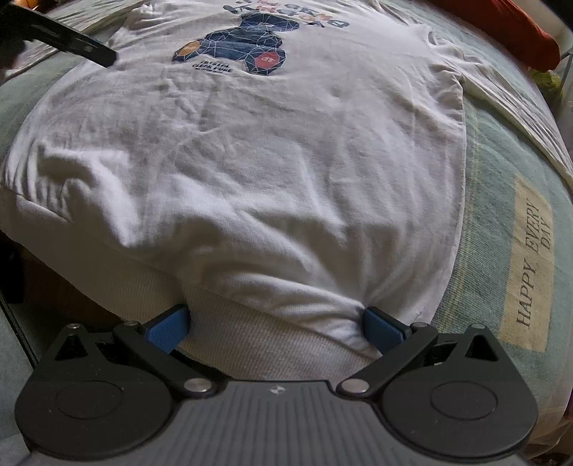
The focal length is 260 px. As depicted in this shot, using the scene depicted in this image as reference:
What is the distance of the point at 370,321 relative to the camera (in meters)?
0.127

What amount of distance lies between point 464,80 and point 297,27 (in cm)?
20.1

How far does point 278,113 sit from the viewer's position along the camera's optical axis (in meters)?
0.172

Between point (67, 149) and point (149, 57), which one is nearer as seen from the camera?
point (67, 149)

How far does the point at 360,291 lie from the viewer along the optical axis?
140mm

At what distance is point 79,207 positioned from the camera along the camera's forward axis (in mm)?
147

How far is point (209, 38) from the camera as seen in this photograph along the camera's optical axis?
0.665 feet

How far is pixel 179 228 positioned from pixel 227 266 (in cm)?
3.5

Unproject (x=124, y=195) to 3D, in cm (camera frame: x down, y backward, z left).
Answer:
(-3.2, -14.7, 9.6)

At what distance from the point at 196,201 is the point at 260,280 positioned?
59 millimetres

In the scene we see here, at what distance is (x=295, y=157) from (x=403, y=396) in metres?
0.145

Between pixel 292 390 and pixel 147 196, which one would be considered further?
pixel 147 196

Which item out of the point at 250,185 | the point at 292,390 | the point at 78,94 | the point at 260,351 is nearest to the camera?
the point at 292,390

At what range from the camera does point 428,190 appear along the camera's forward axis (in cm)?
16.1

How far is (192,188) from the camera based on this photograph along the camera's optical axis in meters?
0.151

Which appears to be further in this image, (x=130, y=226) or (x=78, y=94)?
(x=78, y=94)

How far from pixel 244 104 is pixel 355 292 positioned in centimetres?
14.7

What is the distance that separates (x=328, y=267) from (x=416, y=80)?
0.216 meters

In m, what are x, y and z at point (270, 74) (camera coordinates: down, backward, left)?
(-0.138, -0.184, 0.005)

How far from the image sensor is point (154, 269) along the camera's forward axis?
0.467 feet

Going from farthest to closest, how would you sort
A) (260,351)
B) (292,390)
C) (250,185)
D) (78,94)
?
(78,94)
(250,185)
(260,351)
(292,390)

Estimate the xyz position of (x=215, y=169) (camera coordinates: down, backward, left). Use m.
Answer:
(-0.047, -0.157, 0.038)

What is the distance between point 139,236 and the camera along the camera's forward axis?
141 mm
